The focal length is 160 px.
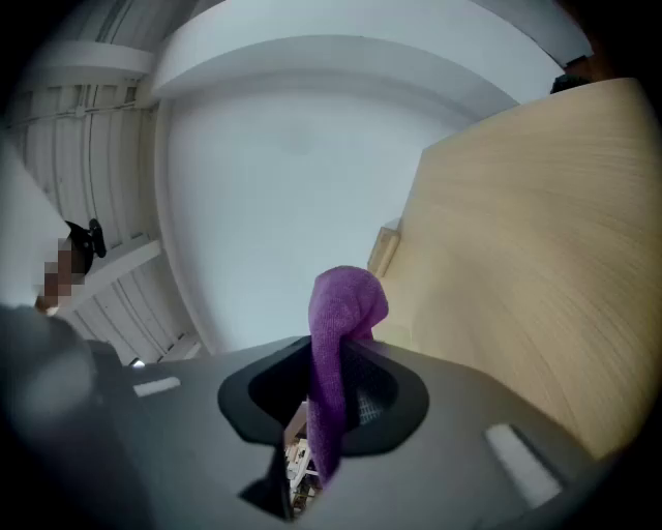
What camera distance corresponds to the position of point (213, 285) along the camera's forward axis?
1.246 meters

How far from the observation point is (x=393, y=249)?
27.25 inches

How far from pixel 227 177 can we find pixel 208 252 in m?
0.632

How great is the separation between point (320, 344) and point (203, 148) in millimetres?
1299

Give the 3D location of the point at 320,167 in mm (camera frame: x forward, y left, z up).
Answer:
(705, 48, 459)

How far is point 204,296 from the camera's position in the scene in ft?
4.492

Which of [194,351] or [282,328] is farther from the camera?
[194,351]

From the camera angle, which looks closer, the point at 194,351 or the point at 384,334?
the point at 384,334

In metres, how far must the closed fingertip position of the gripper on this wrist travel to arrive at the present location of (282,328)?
1.397

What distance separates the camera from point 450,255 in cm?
29.4

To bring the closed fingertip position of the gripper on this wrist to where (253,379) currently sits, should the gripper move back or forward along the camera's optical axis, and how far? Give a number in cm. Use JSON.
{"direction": "back", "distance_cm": 5.4}

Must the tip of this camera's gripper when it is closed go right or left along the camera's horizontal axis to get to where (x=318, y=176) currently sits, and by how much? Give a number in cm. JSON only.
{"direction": "left", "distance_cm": 5.2}

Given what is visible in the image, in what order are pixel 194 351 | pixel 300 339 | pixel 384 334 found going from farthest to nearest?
pixel 194 351 → pixel 384 334 → pixel 300 339

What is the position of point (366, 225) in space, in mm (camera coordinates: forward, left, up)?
(792, -191, 182)

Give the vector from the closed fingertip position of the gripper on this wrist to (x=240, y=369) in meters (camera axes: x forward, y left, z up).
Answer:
(-0.051, 0.033, 0.005)

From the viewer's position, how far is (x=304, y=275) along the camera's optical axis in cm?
100.6

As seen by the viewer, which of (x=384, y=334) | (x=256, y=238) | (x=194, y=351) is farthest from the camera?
(x=194, y=351)

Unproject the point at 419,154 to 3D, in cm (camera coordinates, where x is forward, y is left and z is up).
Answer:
(59.3, -41.9, 49.4)

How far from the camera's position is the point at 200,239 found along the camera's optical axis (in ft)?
3.418

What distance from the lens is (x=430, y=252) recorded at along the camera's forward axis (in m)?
0.385

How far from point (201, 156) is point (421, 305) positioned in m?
1.410

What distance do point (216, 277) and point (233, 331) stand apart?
2.548 feet

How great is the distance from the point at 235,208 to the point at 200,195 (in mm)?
347

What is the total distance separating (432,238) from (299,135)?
0.755 meters

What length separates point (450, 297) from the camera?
10.24 inches

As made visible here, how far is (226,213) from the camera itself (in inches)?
35.62

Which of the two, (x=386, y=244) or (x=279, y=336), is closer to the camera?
(x=386, y=244)
